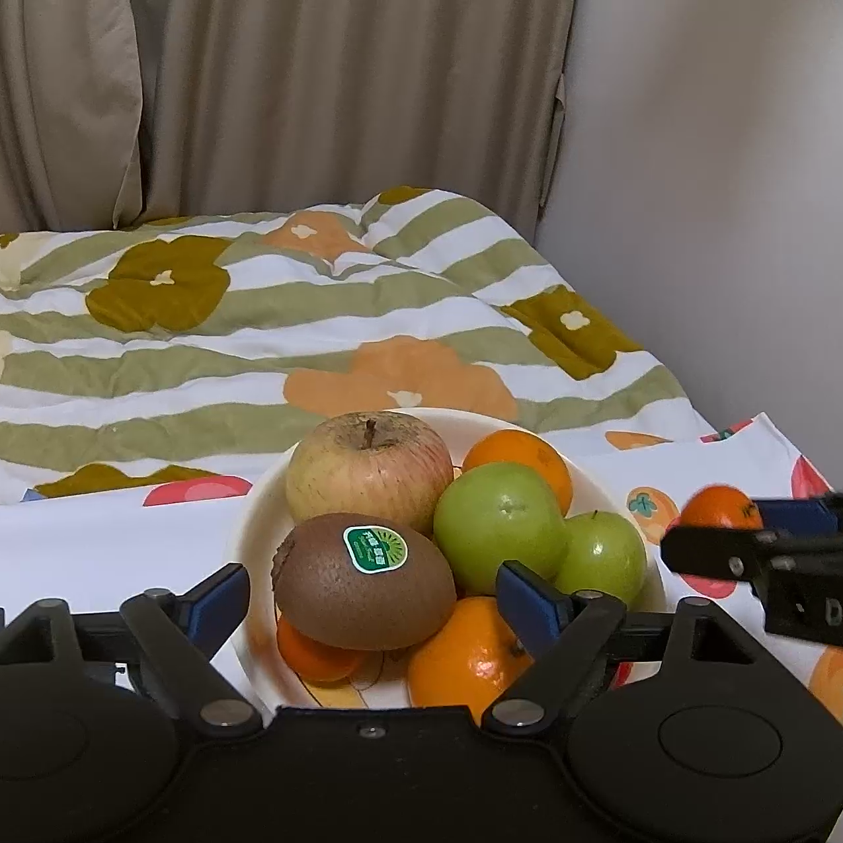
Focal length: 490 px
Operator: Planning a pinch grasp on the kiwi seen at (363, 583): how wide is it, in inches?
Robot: 1.7 inches
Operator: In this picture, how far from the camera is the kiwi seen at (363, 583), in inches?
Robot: 5.7 inches
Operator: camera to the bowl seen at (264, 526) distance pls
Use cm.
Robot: 21.5 centimeters
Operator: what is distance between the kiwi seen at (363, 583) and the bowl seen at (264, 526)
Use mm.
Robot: 84 millimeters
